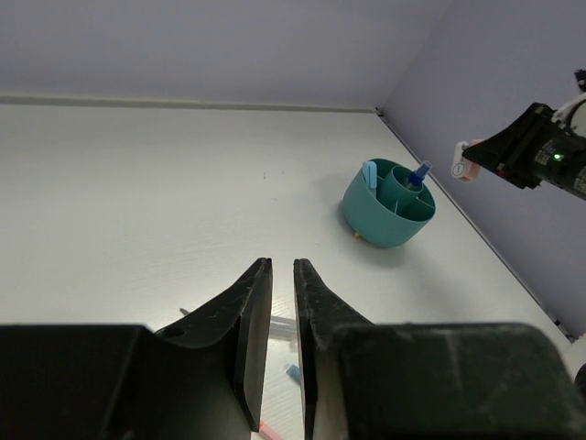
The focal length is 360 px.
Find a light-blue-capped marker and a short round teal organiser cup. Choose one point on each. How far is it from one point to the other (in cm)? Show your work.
Light-blue-capped marker: at (369, 167), depth: about 59.2 cm
Short round teal organiser cup: at (387, 219), depth: about 57.0 cm
Gap in the image plane: about 9.0 cm
Depth gap = 59.2 - 57.0 = 2.2 cm
Straight-line distance = sqrt(gap in the image plane^2 + depth gap^2) = sqrt(9.0^2 + 2.2^2) = 9.3 cm
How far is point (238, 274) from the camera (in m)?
0.492
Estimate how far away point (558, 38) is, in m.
0.680
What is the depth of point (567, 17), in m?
0.665
